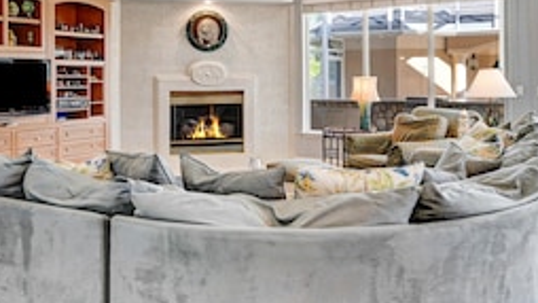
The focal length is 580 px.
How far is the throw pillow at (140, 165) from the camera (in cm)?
247.1
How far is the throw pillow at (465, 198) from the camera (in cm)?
195.3
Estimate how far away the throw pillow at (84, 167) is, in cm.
263.8
